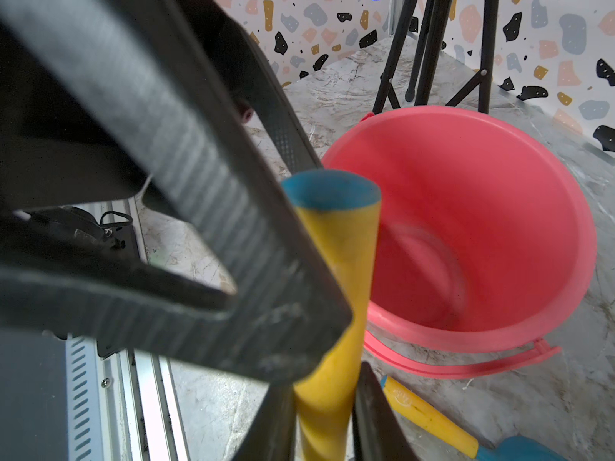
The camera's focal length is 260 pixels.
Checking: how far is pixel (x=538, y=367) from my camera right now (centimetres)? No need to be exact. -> 28 cm
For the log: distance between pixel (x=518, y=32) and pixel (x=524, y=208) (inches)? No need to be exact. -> 17 in
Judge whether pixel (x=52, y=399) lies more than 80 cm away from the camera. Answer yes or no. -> no
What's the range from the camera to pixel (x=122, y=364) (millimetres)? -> 362 mm
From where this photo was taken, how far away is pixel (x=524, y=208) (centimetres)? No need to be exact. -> 23 cm
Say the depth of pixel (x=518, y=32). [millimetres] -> 442 mm
